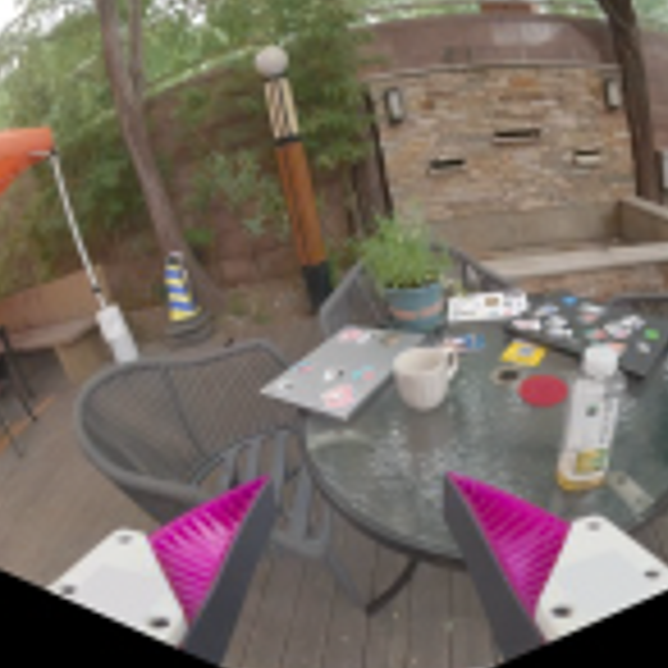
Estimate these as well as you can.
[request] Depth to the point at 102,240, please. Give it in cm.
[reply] 355.2 cm
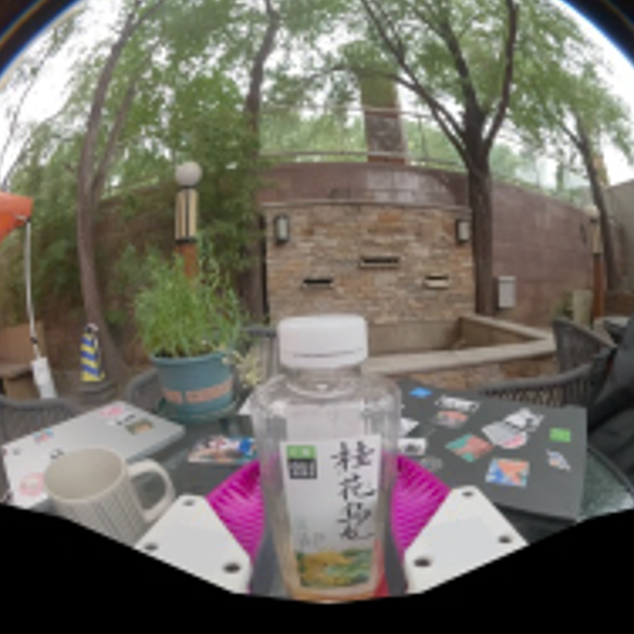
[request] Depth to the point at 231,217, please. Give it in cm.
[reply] 262.7 cm
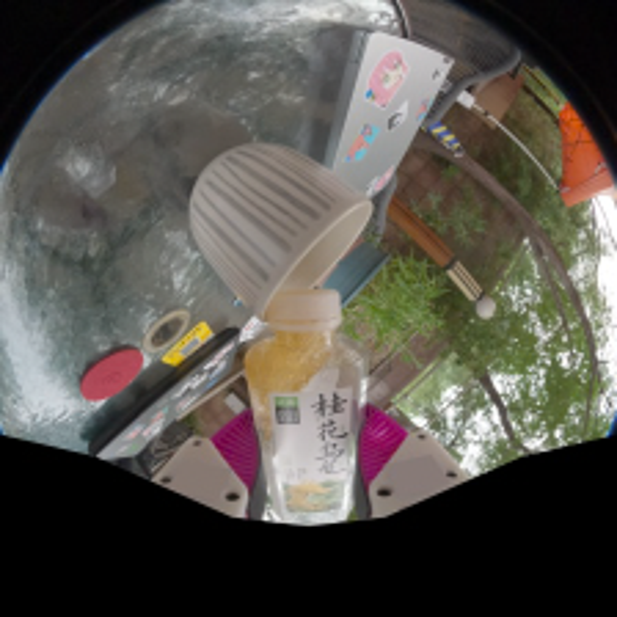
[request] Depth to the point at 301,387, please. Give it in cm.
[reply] 9.4 cm
